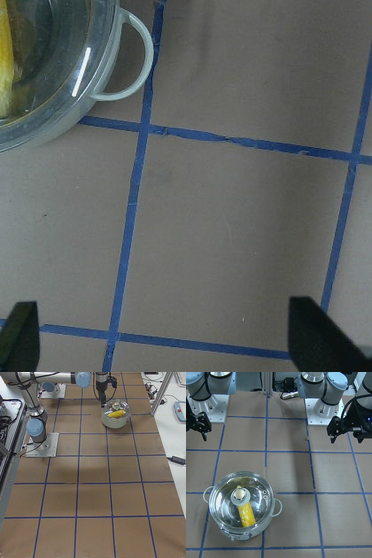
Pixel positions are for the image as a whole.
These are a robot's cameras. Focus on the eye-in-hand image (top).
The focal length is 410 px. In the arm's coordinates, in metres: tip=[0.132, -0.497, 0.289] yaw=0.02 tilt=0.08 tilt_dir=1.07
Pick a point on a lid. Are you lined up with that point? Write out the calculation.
Lid: pixel (39, 26)
Going straight down, the gripper lands at: (132, 200)
Offset right in the image ≈ -0.087 m
Offset up in the image ≈ 0.176 m
Image right, in the arm's axes = (cos(yaw), sin(yaw)) = (cos(0.02), sin(0.02)) = (1.000, 0.020)
Image up, in the arm's axes = (-sin(yaw), cos(yaw)) = (-0.020, 1.000)
Move = offset right × image right + offset up × image up = -0.087 × (1.000, 0.020) + 0.176 × (-0.020, 1.000) = (-0.091, 0.174) m
New position = tip + move = (0.132, -0.497) + (-0.091, 0.174) = (0.041, -0.323) m
Length of the move = √((-0.091)² + 0.174²) = 0.196 m
Lined up (within 0.02 m)? 0.196 ≥ 0.02, so no
